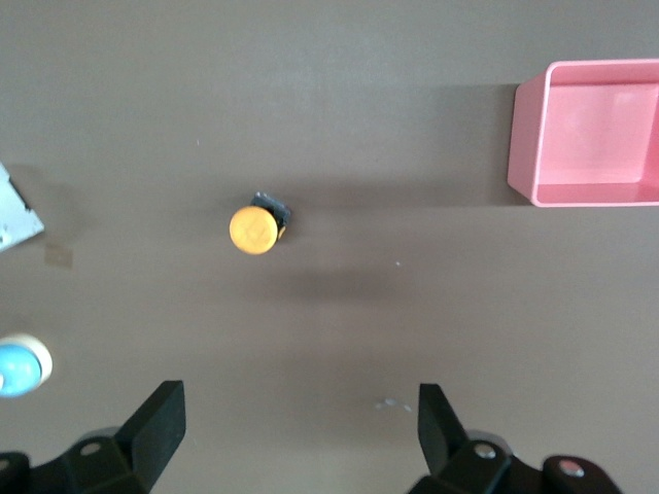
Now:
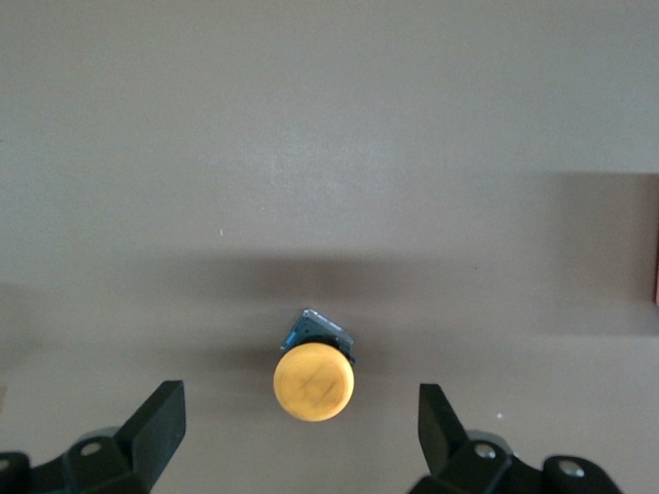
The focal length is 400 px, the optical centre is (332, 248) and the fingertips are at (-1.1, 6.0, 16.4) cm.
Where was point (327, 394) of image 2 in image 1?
[261, 237]
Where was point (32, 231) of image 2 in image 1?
[70, 146]
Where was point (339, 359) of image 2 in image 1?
[266, 216]
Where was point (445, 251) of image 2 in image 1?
[354, 149]
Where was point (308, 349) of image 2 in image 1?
[249, 210]
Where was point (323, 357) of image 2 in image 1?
[257, 215]
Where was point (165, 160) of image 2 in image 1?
[153, 91]
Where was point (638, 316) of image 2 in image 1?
[495, 191]
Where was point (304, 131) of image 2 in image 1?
[248, 64]
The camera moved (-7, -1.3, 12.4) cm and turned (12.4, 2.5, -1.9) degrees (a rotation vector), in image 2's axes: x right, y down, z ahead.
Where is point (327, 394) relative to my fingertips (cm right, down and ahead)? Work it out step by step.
Same point in image 1: (261, 237)
Lens distortion: small
Corrected for the turn = (261, 237) rotated by (-12.4, -2.5, 1.9) degrees = (240, 322)
Shift in x = 240 − 327 = -87 px
Pixels from centre = 240 − 332 = -92 px
Depth = (focal length × move right − pixels from centre × move ahead) ÷ shift = (400 × (-7) − (-92) × 12.4) ÷ (-87) = (-2800 − (-1140.8)) ÷ (-87) = -1659.2 ÷ (-87) = 19.1 cm
Right of the camera = (x − centre x) × depth ÷ focal length = (327 − 332) × 19.1 ÷ 400 = -0.2 cm
Down from the camera = (y − centre y) × depth ÷ focal length = (394 − 248) × 19.1 ÷ 400 = 7.0 cm
Offset = (right, down, depth) − fingertips = (-0.2, 7.0, 19.1) − (-1.1, 6.0, 16.4) = (0.9, 1.0, 2.7) cm
Between the fingers? no
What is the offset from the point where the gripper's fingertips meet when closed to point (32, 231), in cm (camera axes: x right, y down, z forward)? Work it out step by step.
Same point in image 1: (70, 146)
Lens distortion: small
Corrected for the turn = (70, 146) rotated by (-12.4, -2.5, 1.9) degrees = (56, 224)
Shift in x = 56 − 32 = 24 px
Pixels from centre = 56 − 332 = -276 px
Depth = (focal length × move right − pixels from centre × move ahead) ÷ shift = (400 × (-7) − (-276) × 12.4) ÷ 24 = (-2800 − (-3422.4)) ÷ 24 = 622.4 ÷ 24 = 25.9 cm
Right of the camera ≈ -19.7 cm
Down from the camera ≈ -1.2 cm
Offset = (right, down, depth) − fingertips = (-19.7, -1.2, 25.9) − (-1.1, 6.0, 16.4) = (-18.6, -7.2, 9.5) cm
Between the fingers? no
